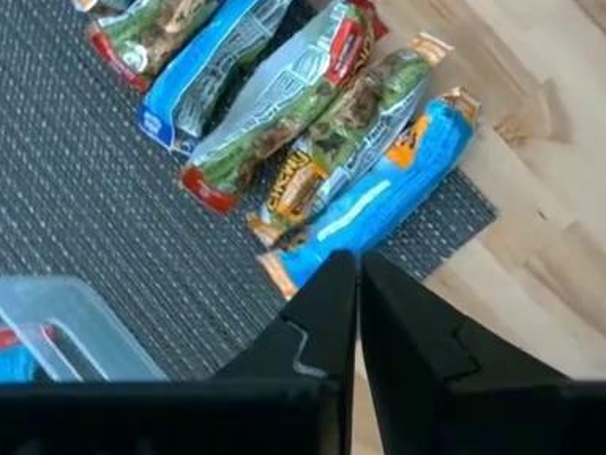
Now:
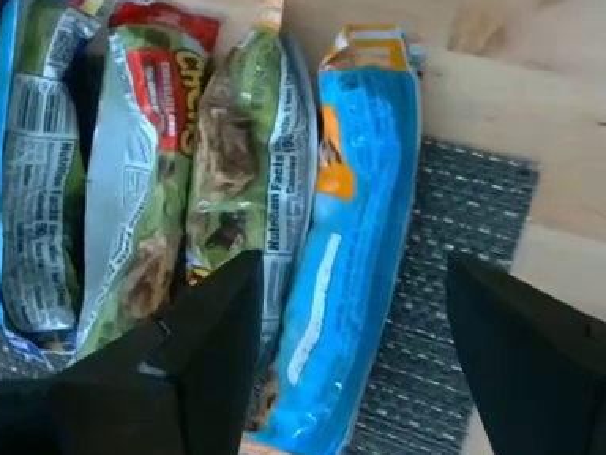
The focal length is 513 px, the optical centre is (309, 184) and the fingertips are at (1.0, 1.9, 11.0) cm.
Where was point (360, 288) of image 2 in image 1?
[388, 213]
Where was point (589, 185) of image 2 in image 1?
[515, 238]
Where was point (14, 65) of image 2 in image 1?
out of view
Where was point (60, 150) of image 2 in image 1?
[258, 38]
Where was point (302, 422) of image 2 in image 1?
[314, 259]
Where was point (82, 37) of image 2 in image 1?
out of view
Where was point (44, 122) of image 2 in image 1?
[266, 19]
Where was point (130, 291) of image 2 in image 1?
[263, 140]
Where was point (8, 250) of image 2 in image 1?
[200, 73]
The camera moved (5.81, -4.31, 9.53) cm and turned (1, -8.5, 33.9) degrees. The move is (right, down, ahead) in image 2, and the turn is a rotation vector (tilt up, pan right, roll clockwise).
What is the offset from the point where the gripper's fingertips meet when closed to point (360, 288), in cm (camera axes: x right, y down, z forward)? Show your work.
In image 1: (388, 213)
Lens distortion: small
Corrected for the turn = (388, 213) rotated by (-1, 8.5, -33.9) degrees = (469, 149)
Parallax in y = 149 - 288 = -139 px
Pixels from centre = 149 - 184 = -35 px
Depth = (focal length * move down - pixels from centre * move ahead) / parallax = (513 * (-4.31) - (-35) * 9.53) / (-139) = (-2211.03 - (-333.55)) / (-139) = -1877.48 / (-139) = 13.5 cm
Right of the camera = (x - centre x) * depth / focal length = (360 - 309) * 13.5 / 513 = 1.3 cm
Down from the camera = (y - centre y) * depth / focal length = (288 - 184) * 13.5 / 513 = 2.7 cm
Offset = (right, down, depth) - fingertips = (1.3, 2.7, 13.5) - (1.0, 1.9, 11.0) = (0.3, 0.8, 2.5) cm
Between the fingers? no
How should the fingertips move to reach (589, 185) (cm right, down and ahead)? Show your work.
In image 1: (515, 238)
Lens distortion: small
Corrected for the turn = (515, 238) rotated by (-1, 8.5, -33.9) degrees = (603, 94)
Parallax in y = 94 - 185 = -91 px
Pixels from centre = 94 - 184 = -90 px
Depth = (focal length * move down - pixels from centre * move ahead) / parallax = (513 * (-4.31) - (-90) * 9.53) / (-91) = (-2211.03 - (-857.7)) / (-91) = -1353.33 / (-91) = 14.9 cm
Right of the camera = (x - centre x) * depth / focal length = (589 - 309) * 14.9 / 513 = 8.1 cm
Down from the camera = (y - centre y) * depth / focal length = (185 - 184) * 14.9 / 513 = 0.0 cm
Offset = (right, down, depth) - fingertips = (8.1, 0.0, 14.9) - (1.0, 1.9, 11.0) = (7.1, -1.9, 3.9) cm
Between the fingers? no
